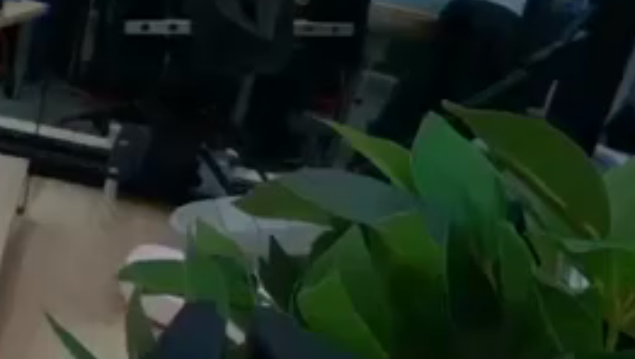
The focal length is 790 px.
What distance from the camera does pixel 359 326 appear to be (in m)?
0.162

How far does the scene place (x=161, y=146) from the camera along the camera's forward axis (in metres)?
0.740

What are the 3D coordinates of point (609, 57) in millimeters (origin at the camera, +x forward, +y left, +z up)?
(772, -255, 109)

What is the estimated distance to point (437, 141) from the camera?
19.5 centimetres

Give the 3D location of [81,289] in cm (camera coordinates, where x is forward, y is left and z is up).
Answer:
(52.8, 16.5, -7.7)

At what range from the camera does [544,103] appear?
2.625ft

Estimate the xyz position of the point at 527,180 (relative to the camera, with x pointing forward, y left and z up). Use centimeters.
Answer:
(19.8, -4.8, -0.1)

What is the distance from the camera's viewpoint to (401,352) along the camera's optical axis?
0.166m

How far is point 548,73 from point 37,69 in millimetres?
4649

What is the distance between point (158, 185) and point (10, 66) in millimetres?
4406

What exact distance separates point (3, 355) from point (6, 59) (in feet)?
14.860

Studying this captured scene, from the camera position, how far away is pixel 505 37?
8.081 ft

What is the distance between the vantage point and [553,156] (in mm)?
200

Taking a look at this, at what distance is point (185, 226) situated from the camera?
0.634 meters

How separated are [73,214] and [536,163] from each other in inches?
20.92

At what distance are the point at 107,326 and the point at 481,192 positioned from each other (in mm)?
369

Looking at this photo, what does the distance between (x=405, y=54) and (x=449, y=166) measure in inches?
95.59

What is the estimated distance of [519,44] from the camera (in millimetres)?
2480
